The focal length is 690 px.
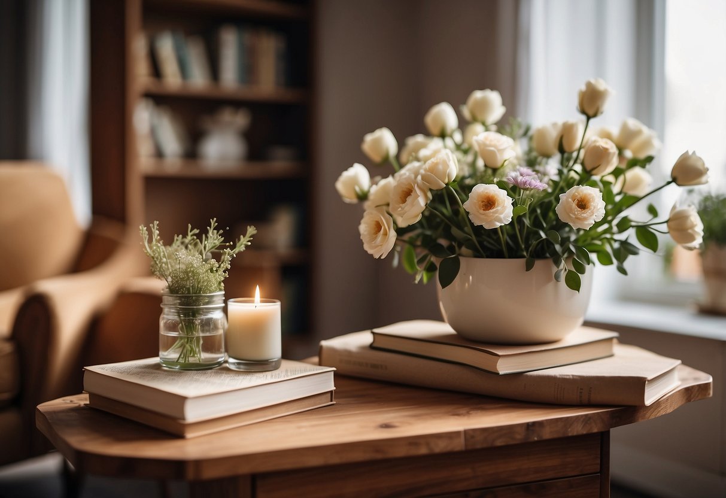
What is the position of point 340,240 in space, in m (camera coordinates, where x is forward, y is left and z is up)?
(2.94, 0.09, 0.04)

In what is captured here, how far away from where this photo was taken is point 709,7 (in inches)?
78.4

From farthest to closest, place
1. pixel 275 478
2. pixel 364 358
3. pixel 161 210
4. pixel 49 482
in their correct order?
pixel 161 210
pixel 49 482
pixel 364 358
pixel 275 478

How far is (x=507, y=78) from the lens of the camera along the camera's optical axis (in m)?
2.24

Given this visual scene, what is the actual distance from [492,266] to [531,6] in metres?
1.46

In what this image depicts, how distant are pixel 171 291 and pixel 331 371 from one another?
24 cm

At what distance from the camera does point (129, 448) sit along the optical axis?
73 cm

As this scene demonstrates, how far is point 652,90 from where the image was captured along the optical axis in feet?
7.00

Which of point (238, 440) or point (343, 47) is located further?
point (343, 47)

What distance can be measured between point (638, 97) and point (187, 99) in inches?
70.3

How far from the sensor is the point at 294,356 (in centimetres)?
296

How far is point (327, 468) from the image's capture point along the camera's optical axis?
0.79 metres

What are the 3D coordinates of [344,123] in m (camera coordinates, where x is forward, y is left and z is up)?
(2.91, 0.08, 0.53)

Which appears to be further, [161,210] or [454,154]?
[161,210]

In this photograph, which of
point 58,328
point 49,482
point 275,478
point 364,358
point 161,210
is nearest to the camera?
point 275,478

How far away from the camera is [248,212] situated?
3.07 meters

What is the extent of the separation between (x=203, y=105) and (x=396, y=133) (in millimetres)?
840

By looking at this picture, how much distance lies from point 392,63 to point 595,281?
1335 millimetres

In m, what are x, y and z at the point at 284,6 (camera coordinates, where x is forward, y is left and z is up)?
(2.82, 0.32, 0.99)

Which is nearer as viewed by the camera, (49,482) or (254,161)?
(49,482)

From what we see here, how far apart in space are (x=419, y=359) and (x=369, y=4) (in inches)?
89.2

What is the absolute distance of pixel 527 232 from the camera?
101cm

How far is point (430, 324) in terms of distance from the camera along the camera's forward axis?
4.03 feet
